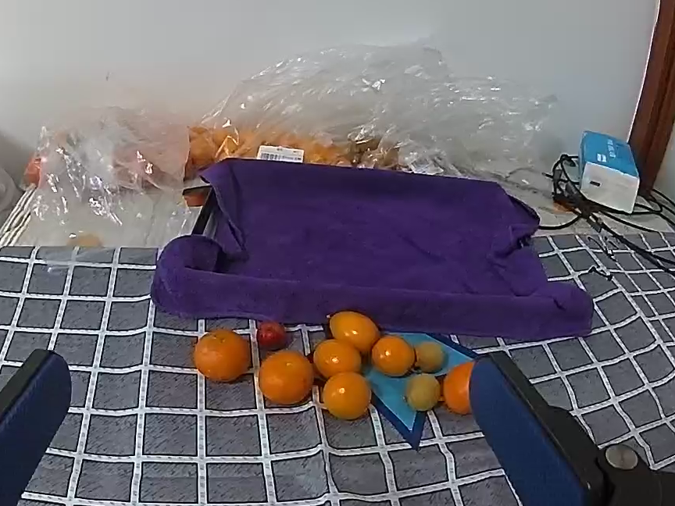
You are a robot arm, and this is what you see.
<question>Along the camera's axes, how far is it from the large orange near (285,375) to the small red fruit near (272,336) in each of left/right, up/down and forward/back?</question>
<answer>0.9 centimetres to the left; 1.8 centimetres up; 4.1 centimetres forward.</answer>
<question>Okay, so there's the large orange near (285,375). Is the purple towel near (307,244) farther from the camera than that, or closer?</question>
<answer>Farther.</answer>
<question>To put the small red fruit near (272,336) at the purple towel near (307,244), which way in the frame must it move? Answer with up or down.</question>
<answer>Up.</answer>
<question>Would you say the large orange near (285,375) is narrower than 2 centimetres?</question>
<answer>No.</answer>
